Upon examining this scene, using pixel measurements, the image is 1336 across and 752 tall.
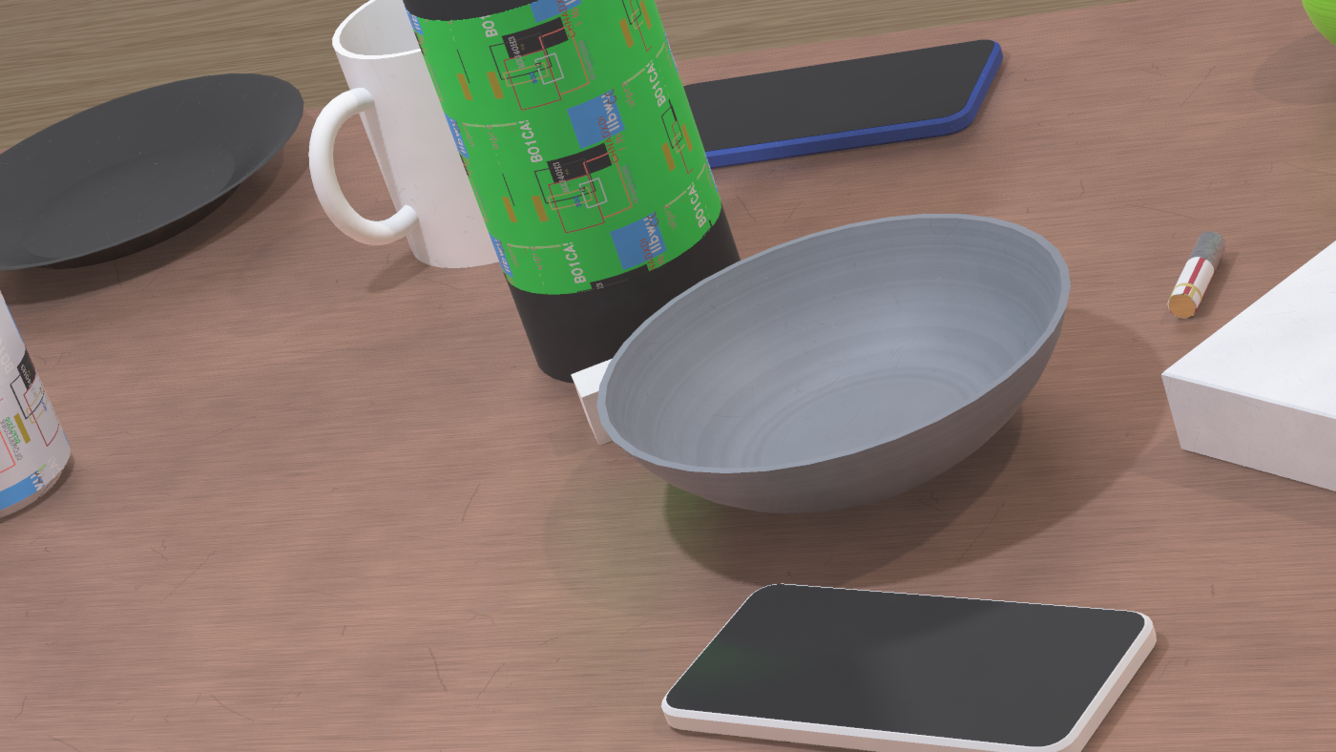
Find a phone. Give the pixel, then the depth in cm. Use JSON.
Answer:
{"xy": [910, 672], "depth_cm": 102.0}

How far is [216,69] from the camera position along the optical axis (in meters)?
4.33

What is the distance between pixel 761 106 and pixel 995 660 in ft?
1.54

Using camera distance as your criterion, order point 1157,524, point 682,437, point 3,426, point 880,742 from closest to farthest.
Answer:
point 880,742, point 1157,524, point 682,437, point 3,426

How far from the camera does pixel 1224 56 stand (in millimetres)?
1353

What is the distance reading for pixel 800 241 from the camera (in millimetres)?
1219

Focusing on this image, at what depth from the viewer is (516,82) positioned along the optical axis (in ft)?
3.97

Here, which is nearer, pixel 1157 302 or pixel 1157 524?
pixel 1157 524

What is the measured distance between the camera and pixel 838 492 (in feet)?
3.58

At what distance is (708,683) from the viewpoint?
3.443 feet

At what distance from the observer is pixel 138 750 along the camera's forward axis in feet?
3.73

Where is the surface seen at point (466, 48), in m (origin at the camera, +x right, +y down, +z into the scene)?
(-0.073, -0.118, 1.208)

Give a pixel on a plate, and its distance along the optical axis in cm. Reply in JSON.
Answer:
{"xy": [138, 168], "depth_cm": 160.5}

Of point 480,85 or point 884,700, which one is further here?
point 480,85

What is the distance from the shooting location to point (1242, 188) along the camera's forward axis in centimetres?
124.8

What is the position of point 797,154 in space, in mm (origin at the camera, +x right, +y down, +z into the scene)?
(54, -92, 1393)

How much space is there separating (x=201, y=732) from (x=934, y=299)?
0.30 meters

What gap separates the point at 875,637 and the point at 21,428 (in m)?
0.42

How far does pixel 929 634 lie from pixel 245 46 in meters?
3.43
